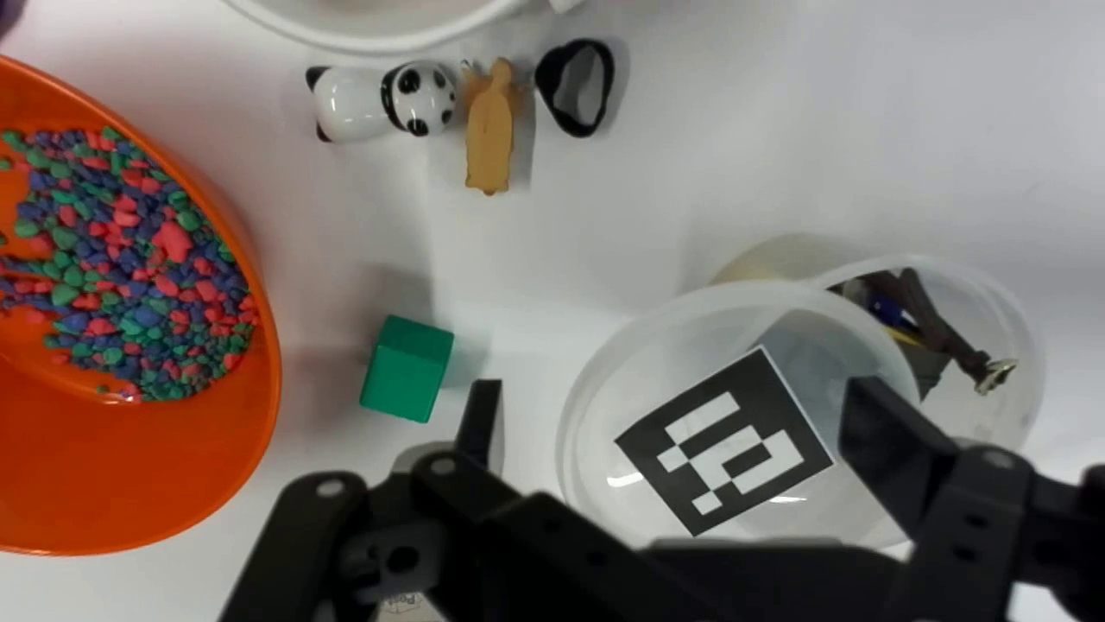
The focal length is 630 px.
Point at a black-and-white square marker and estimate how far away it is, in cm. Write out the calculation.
Position in the image: (634, 440)
Edges: (653, 490), (796, 404)
Apparent span = √((796 − 653)² + (490 − 404)²) = 167 px
Real span ≈ 5.8 cm
Distance = focal length × real span ÷ apparent span = 630 × 5.8 ÷ 167 = 21.9 cm
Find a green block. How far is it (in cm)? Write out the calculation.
Position in the image: (405, 371)
Edges: (393, 415), (420, 323)
Apparent span = √((420 − 393)² + (415 − 323)²) = 96 px
Real span ≈ 3.9 cm
Distance = focal length × real span ÷ apparent span = 630 × 3.9 ÷ 96 = 25.6 cm
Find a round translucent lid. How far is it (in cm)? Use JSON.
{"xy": [595, 431], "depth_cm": 21.9}
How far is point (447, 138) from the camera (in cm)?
24.3
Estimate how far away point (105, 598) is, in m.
0.333
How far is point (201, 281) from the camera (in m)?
0.251
